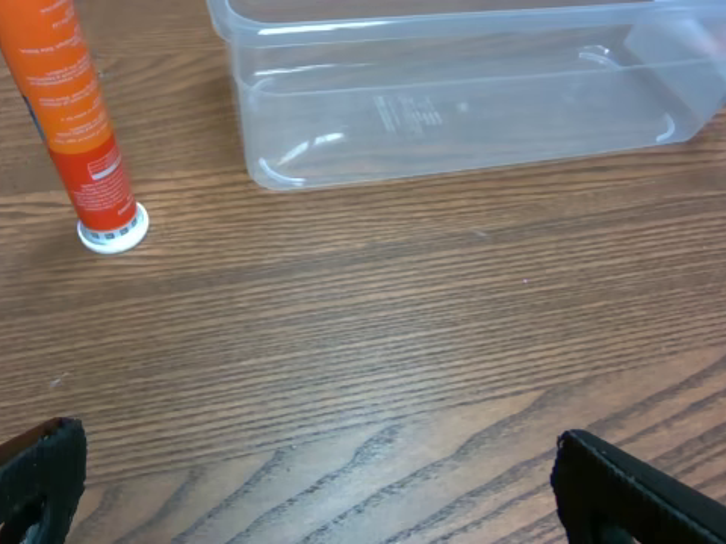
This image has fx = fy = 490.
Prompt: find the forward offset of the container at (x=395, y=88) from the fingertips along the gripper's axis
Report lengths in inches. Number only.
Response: 6.6

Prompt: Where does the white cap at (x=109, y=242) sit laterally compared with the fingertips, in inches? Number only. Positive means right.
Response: -3.9

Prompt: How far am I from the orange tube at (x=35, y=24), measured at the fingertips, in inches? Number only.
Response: 6.1

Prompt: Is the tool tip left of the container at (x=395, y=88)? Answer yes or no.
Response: Yes.

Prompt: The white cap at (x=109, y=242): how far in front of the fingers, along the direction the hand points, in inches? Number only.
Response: 5.9

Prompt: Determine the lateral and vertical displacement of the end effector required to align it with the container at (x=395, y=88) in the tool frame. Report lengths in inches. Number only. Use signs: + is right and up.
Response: 1.4, 2.0

